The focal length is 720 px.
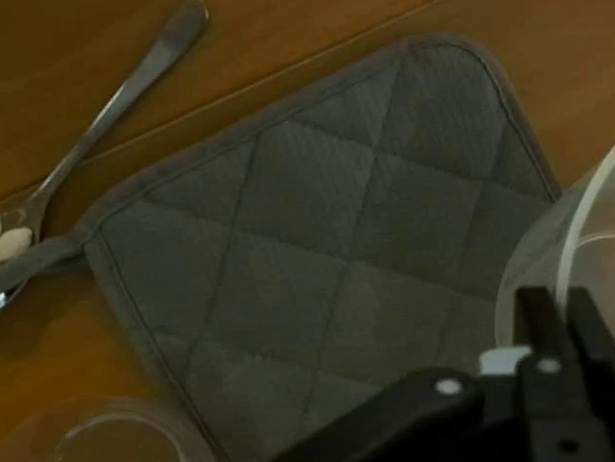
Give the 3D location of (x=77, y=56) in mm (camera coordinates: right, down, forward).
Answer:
(-98, -76, 337)

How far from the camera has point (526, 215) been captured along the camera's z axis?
1.114 feet

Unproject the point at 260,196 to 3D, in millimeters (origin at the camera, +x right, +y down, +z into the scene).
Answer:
(-20, -16, 336)

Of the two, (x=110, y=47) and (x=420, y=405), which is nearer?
(x=420, y=405)

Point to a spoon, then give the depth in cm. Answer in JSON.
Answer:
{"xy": [77, 156], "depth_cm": 33.4}

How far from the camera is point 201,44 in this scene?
33.9 cm

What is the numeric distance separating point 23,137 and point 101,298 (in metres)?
0.077

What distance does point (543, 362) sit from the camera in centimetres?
12.4

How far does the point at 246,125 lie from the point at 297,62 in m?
0.038

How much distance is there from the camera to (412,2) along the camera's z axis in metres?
0.342

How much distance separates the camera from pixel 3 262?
326 millimetres

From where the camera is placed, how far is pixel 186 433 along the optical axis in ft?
1.084

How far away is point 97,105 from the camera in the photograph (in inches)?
13.28

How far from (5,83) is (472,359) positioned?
241 mm

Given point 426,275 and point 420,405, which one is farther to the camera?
point 426,275

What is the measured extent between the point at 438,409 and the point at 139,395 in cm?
25.0

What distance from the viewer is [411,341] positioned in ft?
1.107

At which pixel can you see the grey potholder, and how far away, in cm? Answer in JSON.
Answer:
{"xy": [314, 224], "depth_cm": 33.7}
